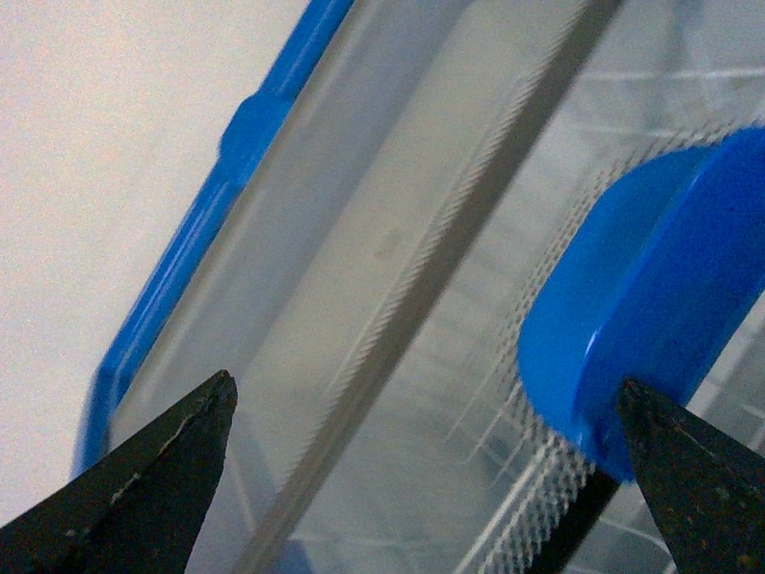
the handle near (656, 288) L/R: Right
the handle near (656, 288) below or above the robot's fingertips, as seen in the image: Above
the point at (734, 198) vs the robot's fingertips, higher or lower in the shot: Higher
